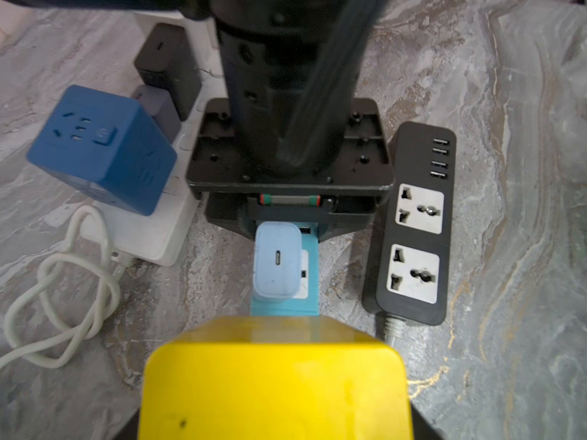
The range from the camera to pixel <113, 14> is 0.320 m.
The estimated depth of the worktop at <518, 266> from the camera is 0.220 m.
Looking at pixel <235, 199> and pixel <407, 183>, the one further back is pixel <407, 183>.
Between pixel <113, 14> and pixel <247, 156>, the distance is 0.380 m.
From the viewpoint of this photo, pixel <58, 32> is 0.308 m away.
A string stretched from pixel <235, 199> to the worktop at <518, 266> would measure 0.238 m.
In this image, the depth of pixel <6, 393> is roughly 0.174 m.
